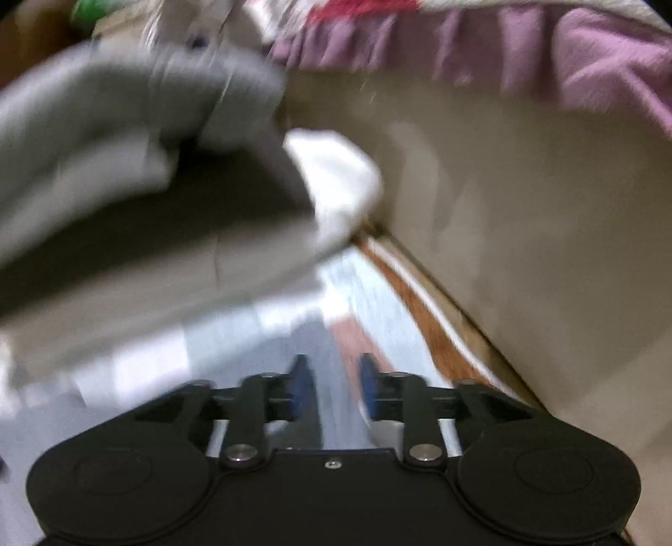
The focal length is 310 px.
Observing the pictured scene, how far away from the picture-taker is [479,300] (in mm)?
206

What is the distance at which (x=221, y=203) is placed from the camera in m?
0.207

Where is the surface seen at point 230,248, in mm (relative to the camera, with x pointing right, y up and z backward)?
(-83, 34, -228)

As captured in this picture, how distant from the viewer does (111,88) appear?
99 mm

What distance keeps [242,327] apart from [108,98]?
18.8 centimetres

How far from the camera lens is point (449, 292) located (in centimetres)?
23.6

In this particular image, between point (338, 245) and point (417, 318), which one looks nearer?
point (417, 318)

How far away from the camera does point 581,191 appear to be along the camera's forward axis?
10.4cm

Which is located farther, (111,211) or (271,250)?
(271,250)

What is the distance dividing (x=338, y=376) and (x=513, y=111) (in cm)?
19.1

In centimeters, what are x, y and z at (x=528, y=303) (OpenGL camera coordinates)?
(11.5, -0.7, -16.1)

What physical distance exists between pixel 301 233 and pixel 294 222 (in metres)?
0.013

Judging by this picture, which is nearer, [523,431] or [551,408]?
[523,431]

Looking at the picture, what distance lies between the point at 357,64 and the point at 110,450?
271 mm

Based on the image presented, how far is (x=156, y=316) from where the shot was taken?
0.226 m

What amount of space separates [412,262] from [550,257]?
0.145m

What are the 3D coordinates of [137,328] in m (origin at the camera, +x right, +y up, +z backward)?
(-0.171, -0.032, -0.224)

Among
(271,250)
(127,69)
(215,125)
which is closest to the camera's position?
(127,69)

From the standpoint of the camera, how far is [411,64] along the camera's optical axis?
0.154 metres

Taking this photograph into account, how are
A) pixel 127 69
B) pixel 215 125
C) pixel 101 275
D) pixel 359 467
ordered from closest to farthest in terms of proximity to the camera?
pixel 359 467 → pixel 127 69 → pixel 215 125 → pixel 101 275

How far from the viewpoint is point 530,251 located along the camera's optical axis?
0.492ft

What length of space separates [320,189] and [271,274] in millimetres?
83

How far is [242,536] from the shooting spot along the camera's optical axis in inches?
1.39
